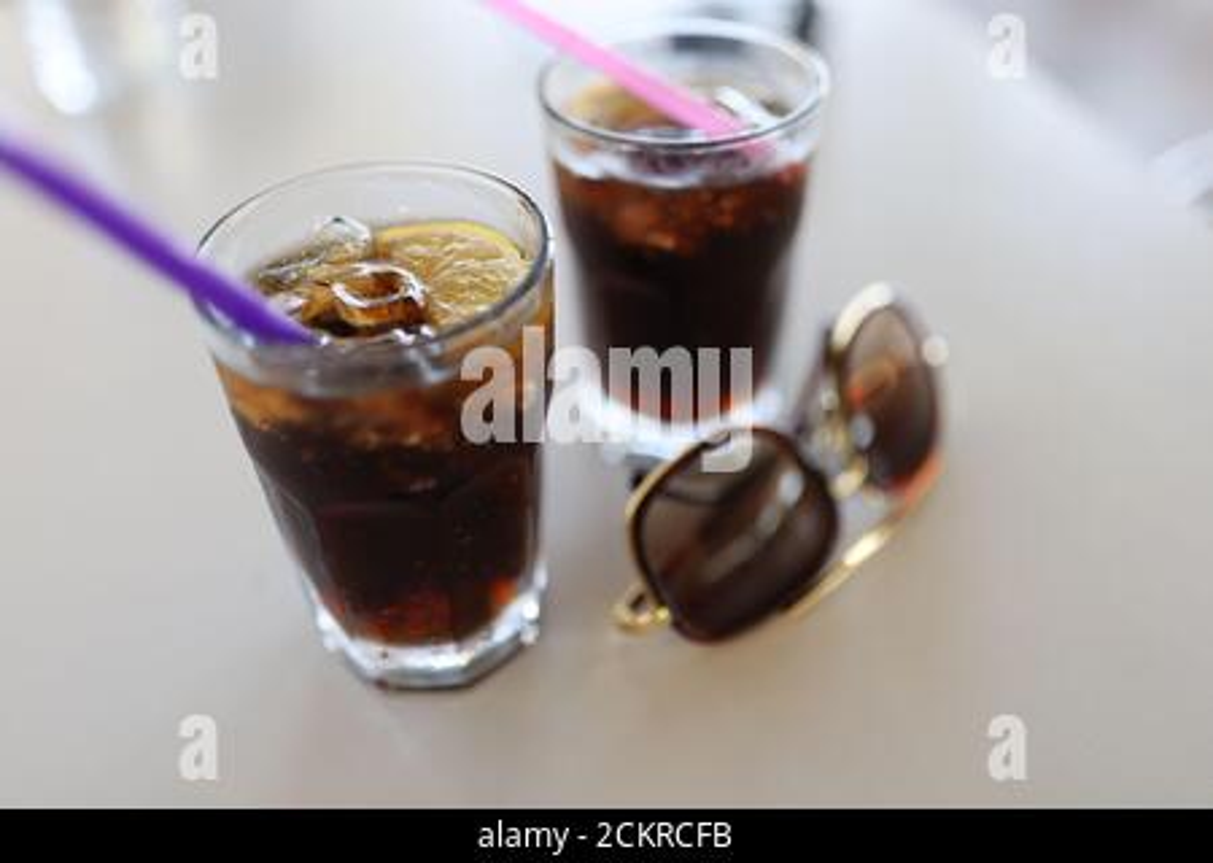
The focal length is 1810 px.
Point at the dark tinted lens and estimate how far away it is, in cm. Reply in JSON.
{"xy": [734, 535], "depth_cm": 50.3}
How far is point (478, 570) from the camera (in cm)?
45.3
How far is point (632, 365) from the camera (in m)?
0.530
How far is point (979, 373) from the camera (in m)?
0.550
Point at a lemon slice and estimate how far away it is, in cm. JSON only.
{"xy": [454, 265], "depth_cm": 43.6}
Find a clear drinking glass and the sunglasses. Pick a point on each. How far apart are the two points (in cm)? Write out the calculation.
Clear drinking glass: pixel (394, 435), depth: about 41.2 cm
Sunglasses: pixel (791, 486), depth: about 50.2 cm
Difference across the image: about 10.0 cm
Depth difference = 50.2 - 41.2 = 9.0 cm
Total distance = sqrt(difference across the image^2 + depth difference^2) = sqrt(10.0^2 + 9.0^2) = 13.5 cm
